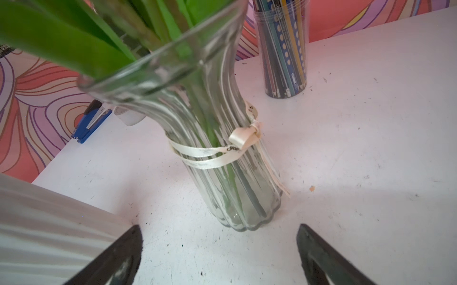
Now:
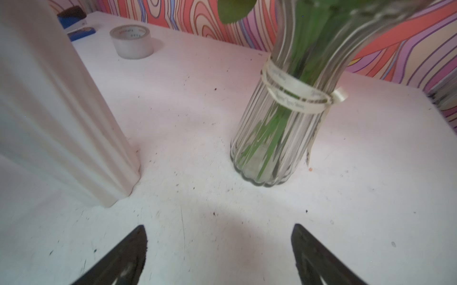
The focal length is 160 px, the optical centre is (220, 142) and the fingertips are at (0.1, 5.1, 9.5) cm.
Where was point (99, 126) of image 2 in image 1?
[60, 230]
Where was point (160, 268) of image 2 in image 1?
out of view
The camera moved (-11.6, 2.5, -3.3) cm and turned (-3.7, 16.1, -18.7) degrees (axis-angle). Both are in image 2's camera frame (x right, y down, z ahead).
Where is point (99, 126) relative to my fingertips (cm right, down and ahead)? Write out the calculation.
Match in image 1: (60, 230)
Lens distortion: small
With the camera's turn undone = (60, 230) rotated by (3.7, -16.1, 18.7) degrees = (-95, 167)
Parallax in x = -95 - 99 = -194 px
Pixels from centre = -95 - 220 = -315 px
Depth = (focal length × move right - pixels from centre × move ahead) / parallax = (160 × (-11.6) - (-315) × (-3.3)) / (-194) = (-1856 - 1039.5) / (-194) = -2895.5 / (-194) = 14.9 cm
Right of the camera ≈ -11.3 cm
Down from the camera ≈ -1.3 cm
Offset = (right, down, depth) - fingertips = (-11.3, -1.3, 14.9) - (0.1, 5.1, 9.5) = (-11.4, -6.4, 5.4) cm
Between the fingers? no
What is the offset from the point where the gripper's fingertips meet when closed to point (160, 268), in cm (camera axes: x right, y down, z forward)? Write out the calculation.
Match in image 1: out of view, so can't triangulate
Estimated depth ≈ 17.9 cm
Right of the camera ≈ -6.7 cm
Down from the camera ≈ 13.2 cm
Offset = (right, down, depth) - fingertips = (-6.7, 13.2, 17.9) - (0.1, 5.1, 9.5) = (-6.8, 8.1, 8.4) cm
Between the fingers? no
